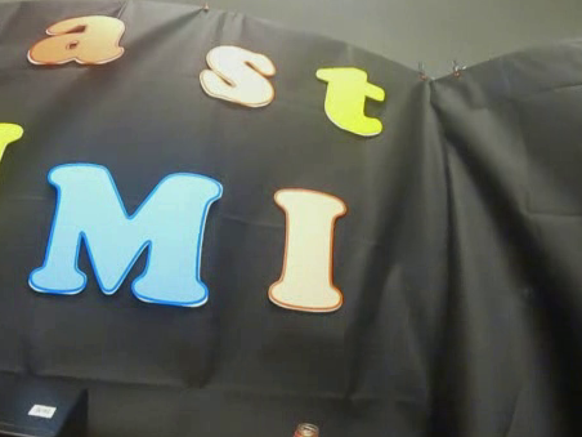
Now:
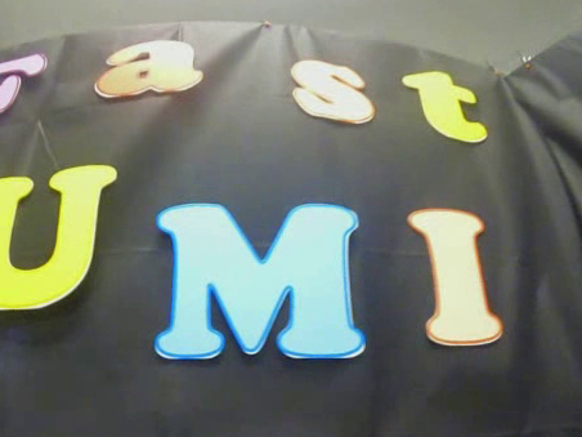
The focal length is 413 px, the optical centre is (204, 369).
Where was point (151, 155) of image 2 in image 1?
[57, 118]
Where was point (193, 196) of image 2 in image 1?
[84, 157]
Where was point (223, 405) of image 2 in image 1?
[79, 336]
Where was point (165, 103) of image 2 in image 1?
[83, 73]
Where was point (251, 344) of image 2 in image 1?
[109, 286]
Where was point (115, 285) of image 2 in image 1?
[4, 227]
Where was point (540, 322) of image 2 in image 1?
[385, 302]
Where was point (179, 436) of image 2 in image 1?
[37, 361]
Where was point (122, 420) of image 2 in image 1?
out of view
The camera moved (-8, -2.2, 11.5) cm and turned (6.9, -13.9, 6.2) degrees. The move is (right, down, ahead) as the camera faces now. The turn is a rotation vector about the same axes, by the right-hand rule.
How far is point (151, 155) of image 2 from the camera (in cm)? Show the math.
In image 1: (57, 118)
Lens distortion: too large to triangulate
Depth ≈ 64.2 cm
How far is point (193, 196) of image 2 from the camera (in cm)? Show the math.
In image 1: (84, 157)
Lens distortion: too large to triangulate
Depth ≈ 63.5 cm
